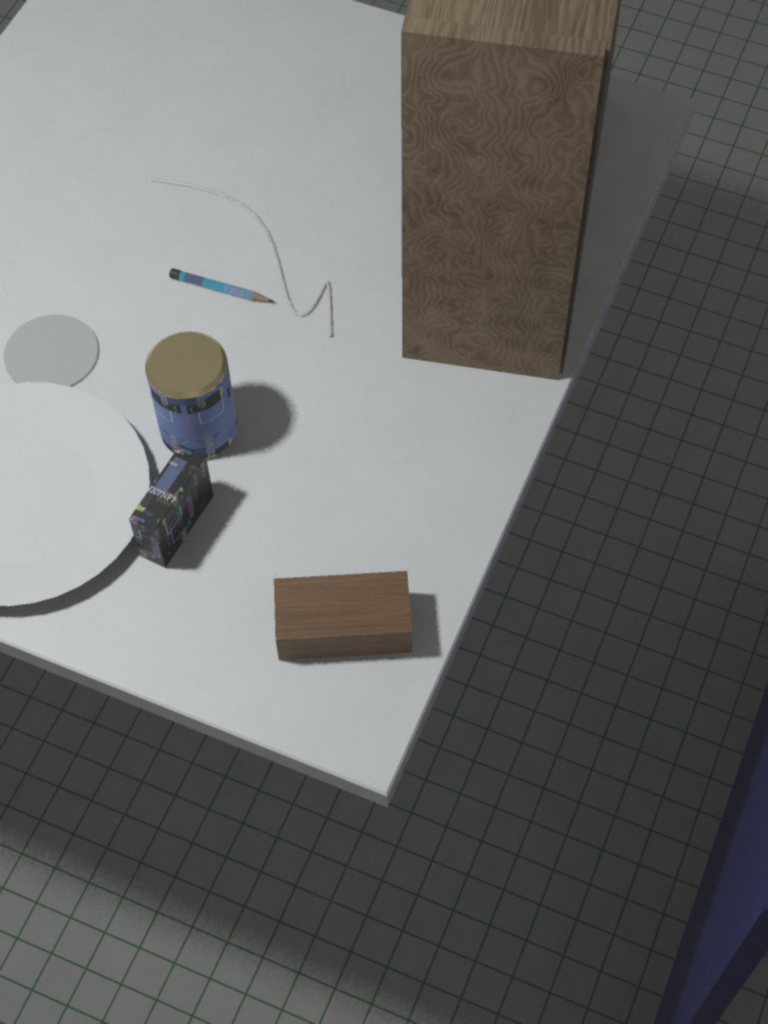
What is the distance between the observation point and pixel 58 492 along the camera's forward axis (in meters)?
1.497

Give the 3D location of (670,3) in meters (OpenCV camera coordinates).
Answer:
(0.539, -0.957, 3.035)

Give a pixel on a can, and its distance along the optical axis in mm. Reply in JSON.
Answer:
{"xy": [192, 393], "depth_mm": 1425}

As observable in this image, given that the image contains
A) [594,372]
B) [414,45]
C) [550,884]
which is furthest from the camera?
[594,372]

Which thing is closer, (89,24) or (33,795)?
(89,24)

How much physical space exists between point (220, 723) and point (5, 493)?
312mm

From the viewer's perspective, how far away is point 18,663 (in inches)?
92.81

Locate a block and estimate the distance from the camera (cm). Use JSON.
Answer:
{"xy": [342, 615], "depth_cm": 138.8}

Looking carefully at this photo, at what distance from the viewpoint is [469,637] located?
2370mm

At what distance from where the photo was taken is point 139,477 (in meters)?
1.487

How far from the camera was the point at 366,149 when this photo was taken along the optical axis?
5.622ft

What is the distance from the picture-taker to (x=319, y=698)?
4.572ft

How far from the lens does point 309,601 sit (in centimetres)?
139.5

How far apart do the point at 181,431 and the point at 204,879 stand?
0.920 meters

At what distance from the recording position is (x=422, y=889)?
218.0 centimetres

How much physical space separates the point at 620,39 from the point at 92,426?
181.3cm

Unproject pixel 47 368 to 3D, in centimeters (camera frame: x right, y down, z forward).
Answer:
(-32.8, -14.0, 156.9)

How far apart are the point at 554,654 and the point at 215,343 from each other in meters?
1.052

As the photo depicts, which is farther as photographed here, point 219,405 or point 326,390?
point 326,390
